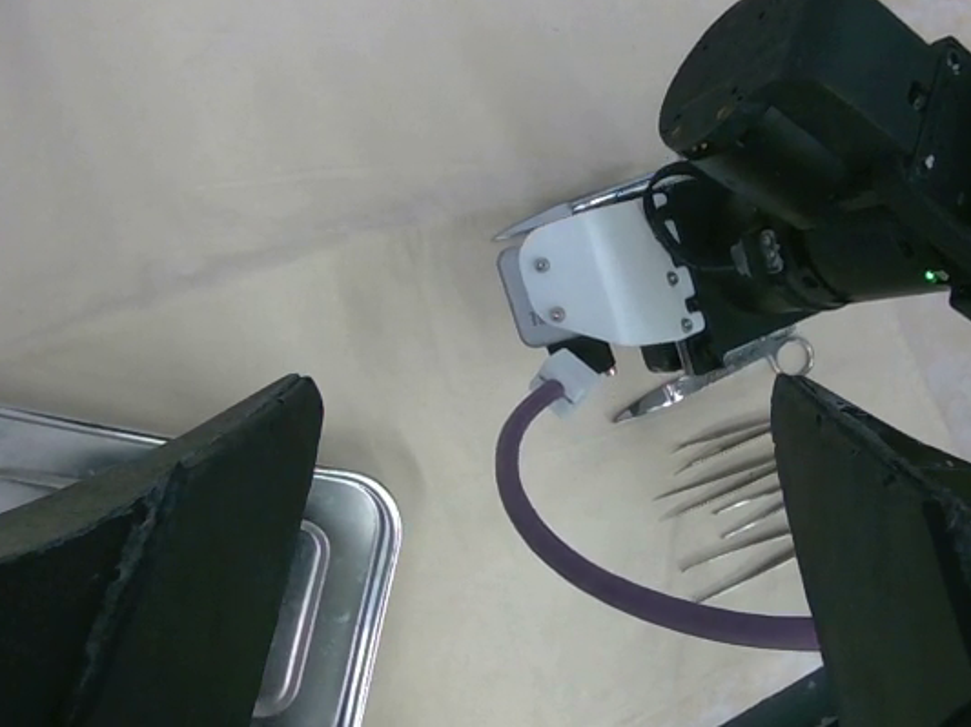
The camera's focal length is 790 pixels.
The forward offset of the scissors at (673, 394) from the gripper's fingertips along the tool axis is 17 cm.
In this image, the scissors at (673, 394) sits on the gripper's right.
